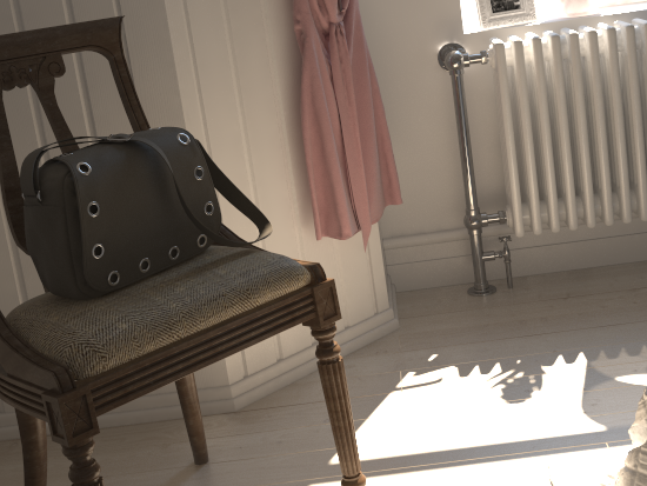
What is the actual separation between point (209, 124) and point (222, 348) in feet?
2.39

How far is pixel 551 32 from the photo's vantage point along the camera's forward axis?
263 centimetres

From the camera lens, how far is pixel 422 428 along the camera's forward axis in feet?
6.96

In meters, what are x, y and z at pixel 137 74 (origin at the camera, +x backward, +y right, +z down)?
(-2.16, -0.39, -0.35)

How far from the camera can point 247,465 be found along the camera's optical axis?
6.86 ft

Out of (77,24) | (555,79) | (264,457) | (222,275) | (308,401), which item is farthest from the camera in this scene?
(555,79)

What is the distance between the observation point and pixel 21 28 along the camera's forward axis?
2145 mm

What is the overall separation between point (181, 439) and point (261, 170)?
0.60m

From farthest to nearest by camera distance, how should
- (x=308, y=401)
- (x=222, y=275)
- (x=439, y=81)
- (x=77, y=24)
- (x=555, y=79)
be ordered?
(x=439, y=81)
(x=555, y=79)
(x=308, y=401)
(x=77, y=24)
(x=222, y=275)

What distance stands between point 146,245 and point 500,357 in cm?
103

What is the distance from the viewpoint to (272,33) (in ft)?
7.57

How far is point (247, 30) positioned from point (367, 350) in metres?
0.84

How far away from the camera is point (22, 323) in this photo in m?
1.62

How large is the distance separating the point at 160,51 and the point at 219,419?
0.80m

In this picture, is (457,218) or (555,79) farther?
(457,218)

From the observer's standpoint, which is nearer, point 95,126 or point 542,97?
point 95,126

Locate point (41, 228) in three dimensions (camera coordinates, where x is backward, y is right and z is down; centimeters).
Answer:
(-160, -43, -2)

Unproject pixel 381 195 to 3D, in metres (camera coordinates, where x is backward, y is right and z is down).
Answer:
(-2.57, 0.14, -0.12)

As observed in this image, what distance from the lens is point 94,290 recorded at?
1617 mm

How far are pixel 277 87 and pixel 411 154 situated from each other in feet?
2.02

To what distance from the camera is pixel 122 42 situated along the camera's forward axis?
7.03 ft

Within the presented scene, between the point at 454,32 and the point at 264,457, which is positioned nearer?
the point at 264,457

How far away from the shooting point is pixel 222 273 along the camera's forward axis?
169 cm
